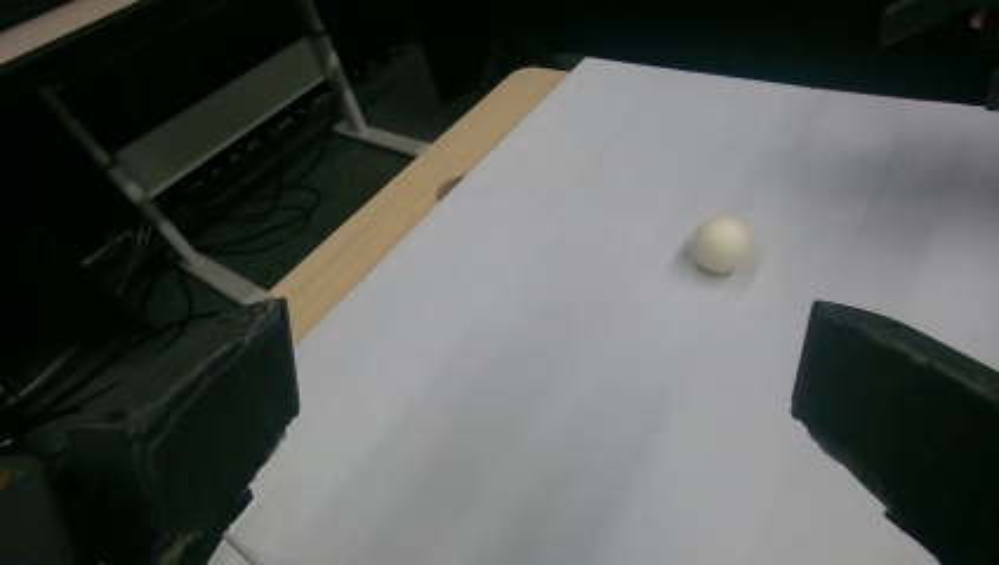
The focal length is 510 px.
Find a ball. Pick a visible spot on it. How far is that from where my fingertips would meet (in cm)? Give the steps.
Where the fingertips would meet: at (543, 316), depth ~ 11.4 cm
Ball: at (719, 246), depth ~ 35.2 cm
Forward = object depth - fingertip depth = 35.2 - 11.4 = 23.8 cm
Right of the fingertips ~ 14.2 cm
Down from the fingertips ~ -3.3 cm
Total distance = sqrt(forward**2 + right**2 + down**2) = sqrt(23.8**2 + 14.2**2 + (-3.3)**2) = 27.9 cm
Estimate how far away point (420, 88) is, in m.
2.171
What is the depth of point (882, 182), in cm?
40.6
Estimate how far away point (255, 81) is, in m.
1.621
